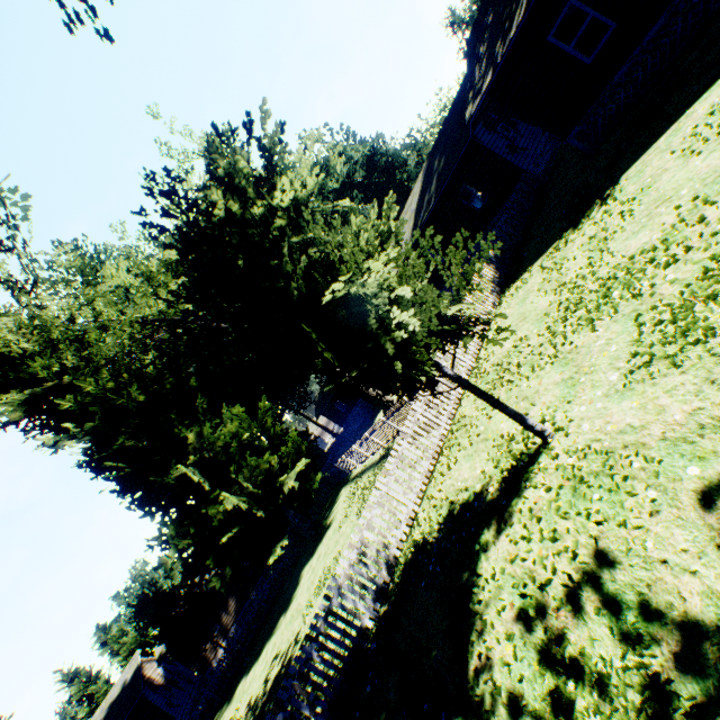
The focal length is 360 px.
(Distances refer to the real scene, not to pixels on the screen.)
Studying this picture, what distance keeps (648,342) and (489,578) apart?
4022 mm

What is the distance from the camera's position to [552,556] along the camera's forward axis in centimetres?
436

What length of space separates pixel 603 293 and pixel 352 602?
322 inches

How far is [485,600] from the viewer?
5086mm

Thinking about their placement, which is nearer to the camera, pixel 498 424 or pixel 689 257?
pixel 689 257

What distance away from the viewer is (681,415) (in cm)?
403

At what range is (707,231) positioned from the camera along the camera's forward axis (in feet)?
16.8

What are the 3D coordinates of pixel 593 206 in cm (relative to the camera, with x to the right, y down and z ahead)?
(647, -426, 998)

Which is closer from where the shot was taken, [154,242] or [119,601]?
[154,242]

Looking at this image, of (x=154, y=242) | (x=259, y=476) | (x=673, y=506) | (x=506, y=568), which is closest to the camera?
(x=673, y=506)

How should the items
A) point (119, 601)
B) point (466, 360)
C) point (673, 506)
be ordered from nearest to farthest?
1. point (673, 506)
2. point (466, 360)
3. point (119, 601)

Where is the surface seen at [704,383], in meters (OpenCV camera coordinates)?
(3.72, 0.25, 3.89)

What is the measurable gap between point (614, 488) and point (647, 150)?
891 centimetres

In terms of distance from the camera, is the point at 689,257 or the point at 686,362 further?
the point at 689,257

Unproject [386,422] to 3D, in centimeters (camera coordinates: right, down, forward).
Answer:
(114, 270, 1557)

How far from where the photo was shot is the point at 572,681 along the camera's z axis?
364 cm

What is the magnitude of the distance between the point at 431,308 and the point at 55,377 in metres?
23.2

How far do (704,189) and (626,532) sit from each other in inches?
219

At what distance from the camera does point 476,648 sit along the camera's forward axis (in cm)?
486

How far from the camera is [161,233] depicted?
532cm

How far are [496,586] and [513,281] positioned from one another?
431 inches

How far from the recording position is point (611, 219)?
837 cm

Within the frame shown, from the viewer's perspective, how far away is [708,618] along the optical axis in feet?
9.68
